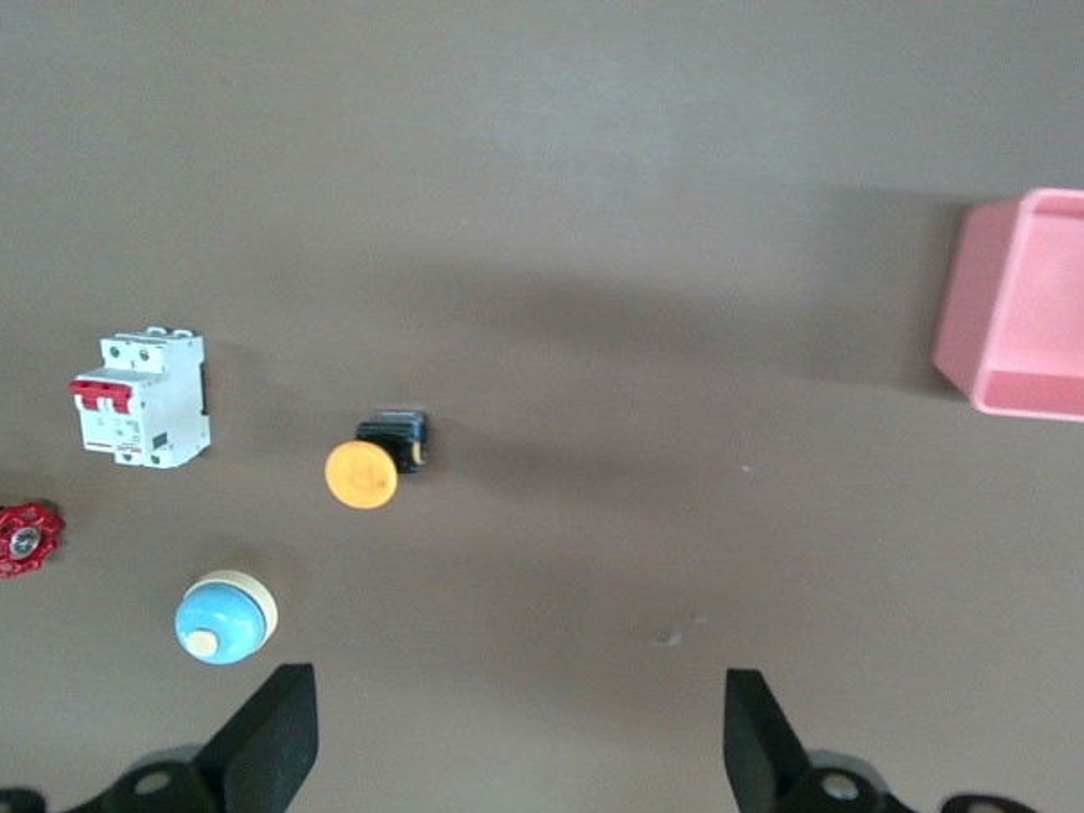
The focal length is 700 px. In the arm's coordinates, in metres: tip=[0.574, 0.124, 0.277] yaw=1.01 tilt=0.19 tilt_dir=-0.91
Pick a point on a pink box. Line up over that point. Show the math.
Pink box: pixel (1041, 323)
Spot straight below the gripper: (580, 398)
Error right in the picture ≈ 0.272 m
Error up in the picture ≈ 0.047 m
Picture right, in the arm's axes = (cos(yaw), sin(yaw)) = (cos(1.01), sin(1.01)) = (0.532, 0.847)
Picture up, in the arm's axes = (-sin(yaw), cos(yaw)) = (-0.847, 0.532)
Move = error right × picture right + error up × picture up = 0.272 × (0.532, 0.847) + 0.047 × (-0.847, 0.532) = (0.105, 0.255) m
Target = tip + move = (0.574, 0.124) + (0.105, 0.255) = (0.679, 0.379) m
Distance to move = √(0.105² + 0.255²) = 0.276 m
Lined up to begin with (within 0.02 m)? 0.276 ≥ 0.02, so no
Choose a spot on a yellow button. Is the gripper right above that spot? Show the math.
Yellow button: pixel (359, 467)
Spot straight below the gripper: (580, 398)
Error right in the picture ≈ -0.117 m
Error up in the picture ≈ -0.020 m
Picture right, in the arm's axes = (cos(yaw), sin(yaw)) = (cos(1.01), sin(1.01)) = (0.532, 0.847)
Picture up, in the arm's axes = (-sin(yaw), cos(yaw)) = (-0.847, 0.532)
Move = error right × picture right + error up × picture up = -0.117 × (0.532, 0.847) + (-0.020) × (-0.847, 0.532) = (-0.045, -0.110) m
Target = tip + move = (0.574, 0.124) + (-0.045, -0.110) = (0.529, 0.014) m
Distance to move = √((-0.045)² + (-0.110)²) = 0.119 m
Lined up (within 0.02 m)? 0.119 ≥ 0.02, so no
